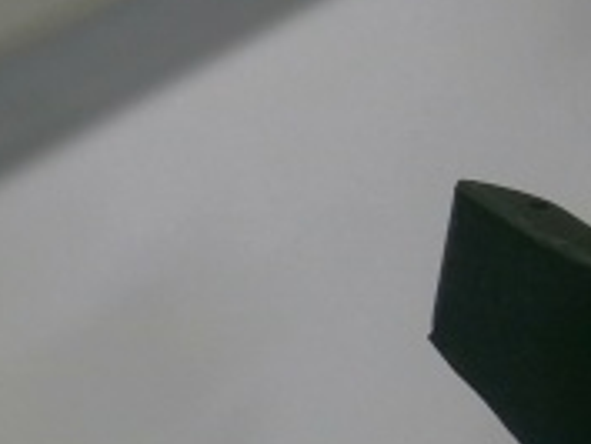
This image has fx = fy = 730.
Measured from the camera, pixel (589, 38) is 33 centimeters away.
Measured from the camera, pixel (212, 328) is 21 centimeters away.
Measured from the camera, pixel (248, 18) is 29 centimeters away.
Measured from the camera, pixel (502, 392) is 10 centimeters away.
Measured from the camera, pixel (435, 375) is 22 centimeters away.
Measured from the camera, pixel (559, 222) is 10 centimeters away.
